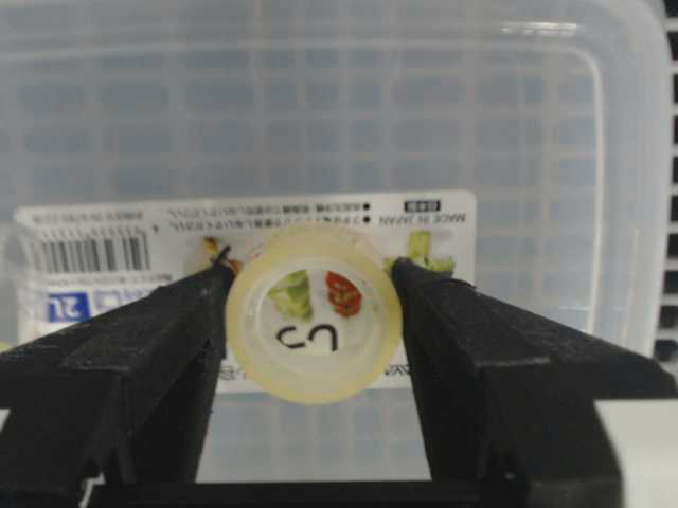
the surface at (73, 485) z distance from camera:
85 mm.
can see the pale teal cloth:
No.
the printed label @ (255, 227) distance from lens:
169 mm.
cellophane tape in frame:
Yes.
